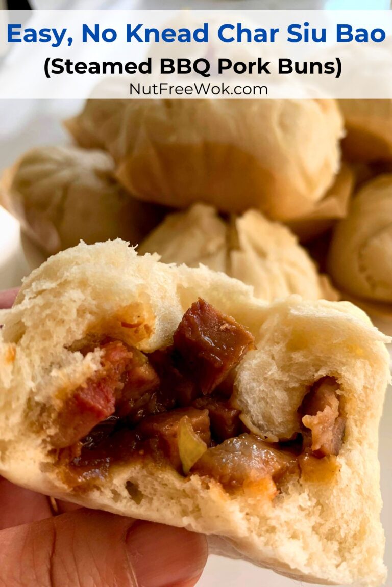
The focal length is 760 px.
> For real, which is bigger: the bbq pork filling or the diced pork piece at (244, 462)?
the bbq pork filling
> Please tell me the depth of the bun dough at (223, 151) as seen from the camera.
25.3 centimeters
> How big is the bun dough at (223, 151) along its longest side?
9.0 centimeters
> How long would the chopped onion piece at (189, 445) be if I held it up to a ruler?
1.1 centimeters
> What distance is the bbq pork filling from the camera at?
15.4 centimeters
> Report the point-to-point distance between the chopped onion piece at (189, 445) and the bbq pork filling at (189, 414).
0.9 centimeters
